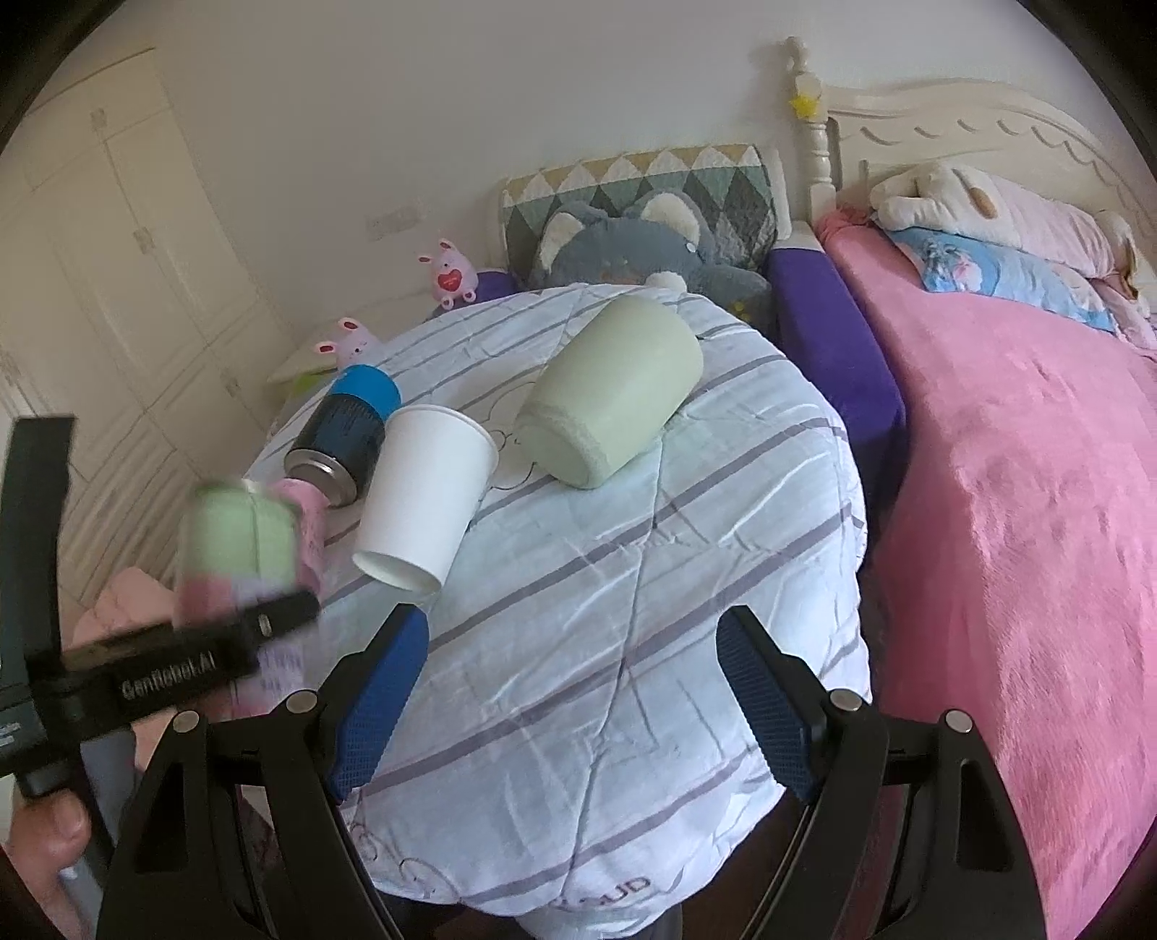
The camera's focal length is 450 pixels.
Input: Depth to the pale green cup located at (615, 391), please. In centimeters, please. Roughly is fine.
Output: 22 cm
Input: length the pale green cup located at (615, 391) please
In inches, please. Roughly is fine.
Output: 5 in
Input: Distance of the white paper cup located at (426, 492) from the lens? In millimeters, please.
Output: 220 mm
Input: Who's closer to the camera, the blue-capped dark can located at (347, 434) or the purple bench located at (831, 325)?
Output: the blue-capped dark can
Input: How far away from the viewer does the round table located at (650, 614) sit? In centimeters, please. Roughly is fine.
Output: 19 cm
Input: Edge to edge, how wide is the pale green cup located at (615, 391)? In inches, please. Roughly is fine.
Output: 3 in
